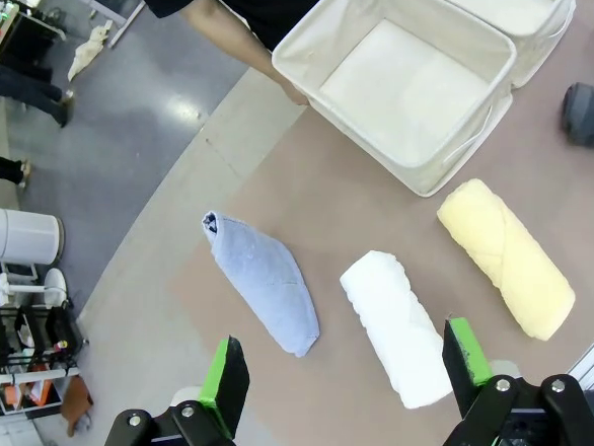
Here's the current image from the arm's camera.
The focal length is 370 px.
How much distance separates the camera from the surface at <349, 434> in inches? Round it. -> ~20 inches
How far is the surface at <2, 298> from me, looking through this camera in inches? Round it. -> ~76 inches
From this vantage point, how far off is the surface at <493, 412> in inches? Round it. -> ~3 inches
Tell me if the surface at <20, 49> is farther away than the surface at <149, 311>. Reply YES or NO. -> YES
